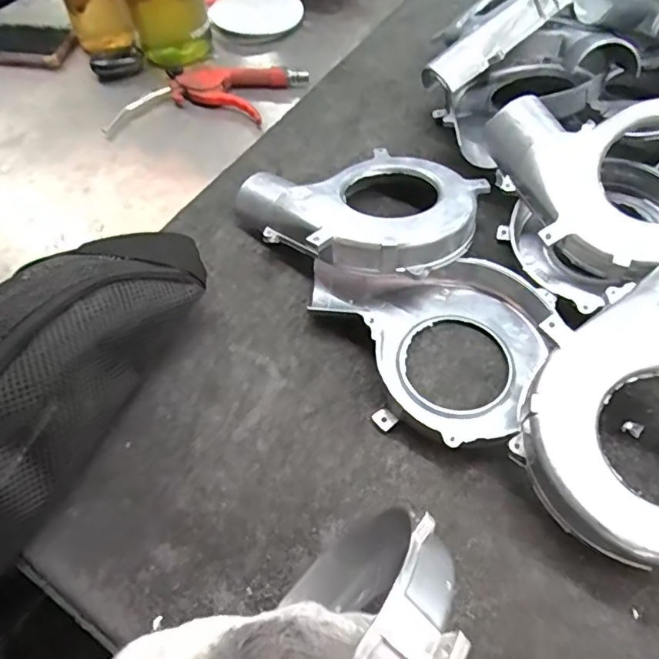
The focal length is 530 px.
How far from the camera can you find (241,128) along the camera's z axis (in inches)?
22.90

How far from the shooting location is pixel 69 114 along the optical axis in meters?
0.606

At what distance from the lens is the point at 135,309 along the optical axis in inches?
14.66

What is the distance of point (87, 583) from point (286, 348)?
20.8cm

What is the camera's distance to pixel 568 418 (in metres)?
0.326

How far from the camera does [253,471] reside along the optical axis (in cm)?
37.3

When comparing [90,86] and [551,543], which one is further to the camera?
[90,86]

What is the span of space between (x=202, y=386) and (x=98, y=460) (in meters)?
0.089

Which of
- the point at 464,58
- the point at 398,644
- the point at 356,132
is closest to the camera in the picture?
the point at 398,644

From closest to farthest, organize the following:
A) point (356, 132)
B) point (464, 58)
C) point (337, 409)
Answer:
1. point (337, 409)
2. point (464, 58)
3. point (356, 132)

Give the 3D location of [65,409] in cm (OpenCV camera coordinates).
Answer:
(-17.1, 5.2, 34.7)

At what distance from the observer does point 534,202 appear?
0.458 m

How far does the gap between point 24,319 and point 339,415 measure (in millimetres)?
219

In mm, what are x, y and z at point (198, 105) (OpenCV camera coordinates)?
(-150, -257, 611)

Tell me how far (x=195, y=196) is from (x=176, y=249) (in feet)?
0.454

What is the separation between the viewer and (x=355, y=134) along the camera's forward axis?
1.896 ft

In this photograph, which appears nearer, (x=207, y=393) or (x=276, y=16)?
(x=207, y=393)

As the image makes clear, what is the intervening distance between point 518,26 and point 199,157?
1.114 feet

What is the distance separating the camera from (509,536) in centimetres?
34.6

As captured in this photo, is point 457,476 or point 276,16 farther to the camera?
point 276,16

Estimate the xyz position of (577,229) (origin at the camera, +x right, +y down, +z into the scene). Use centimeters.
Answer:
(19.3, -7.9, 41.7)

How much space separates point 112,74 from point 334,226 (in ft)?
1.329

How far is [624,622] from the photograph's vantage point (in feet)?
1.041
